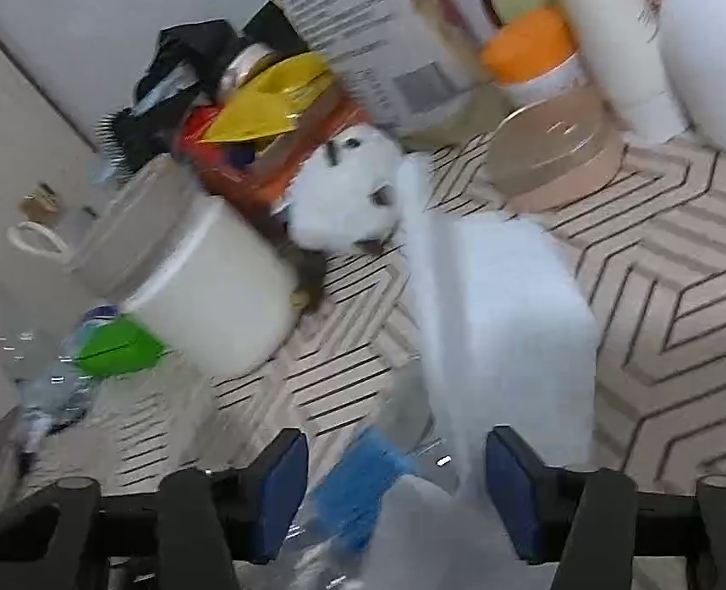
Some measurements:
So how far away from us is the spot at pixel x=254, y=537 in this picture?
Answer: 10.1 cm
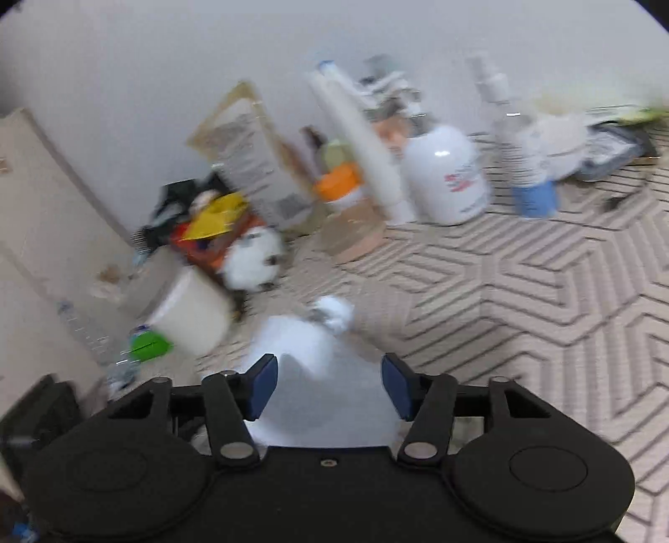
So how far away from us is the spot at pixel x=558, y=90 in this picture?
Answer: 23.7 cm
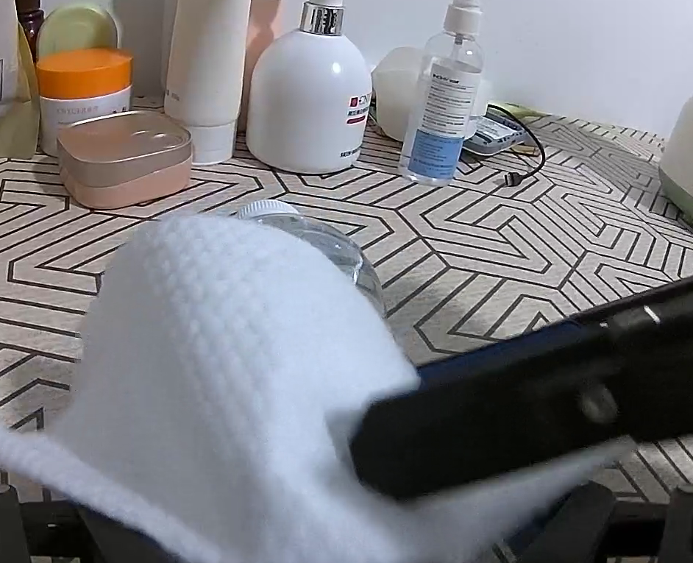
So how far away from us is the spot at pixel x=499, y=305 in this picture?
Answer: 25.5 cm
